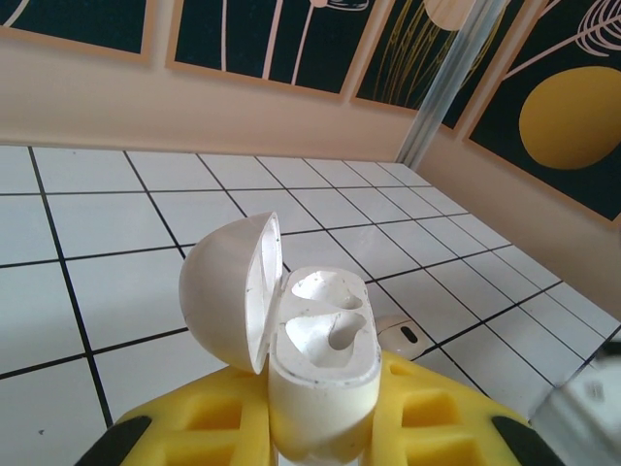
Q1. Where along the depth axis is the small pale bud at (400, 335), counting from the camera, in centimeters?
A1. Approx. 35.0 cm

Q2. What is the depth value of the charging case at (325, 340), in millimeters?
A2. Approx. 77 mm

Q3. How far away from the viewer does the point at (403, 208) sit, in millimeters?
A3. Approx. 660 mm

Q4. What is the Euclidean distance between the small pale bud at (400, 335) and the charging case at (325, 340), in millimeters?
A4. Approx. 294 mm

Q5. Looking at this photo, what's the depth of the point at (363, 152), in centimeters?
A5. Approx. 84.0 cm

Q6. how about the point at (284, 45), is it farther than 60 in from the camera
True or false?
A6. False

